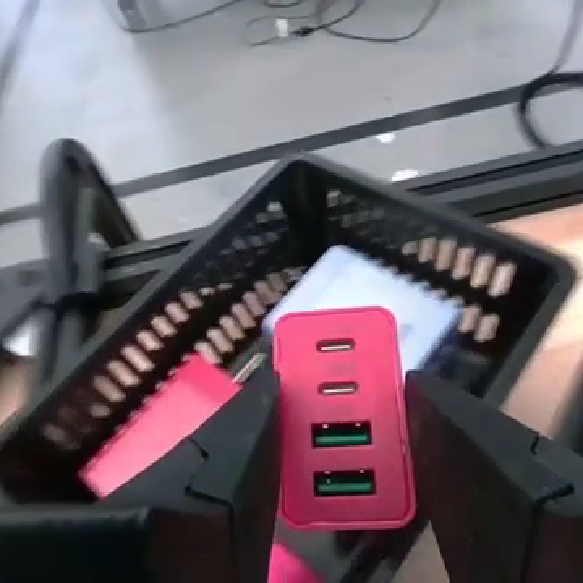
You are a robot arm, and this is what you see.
- the red charger near 339,417 camera range: 10.0 centimetres
- alignment offset from the tool axis to the red charger near 339,417: left: 0.1 centimetres, down: 0.1 centimetres
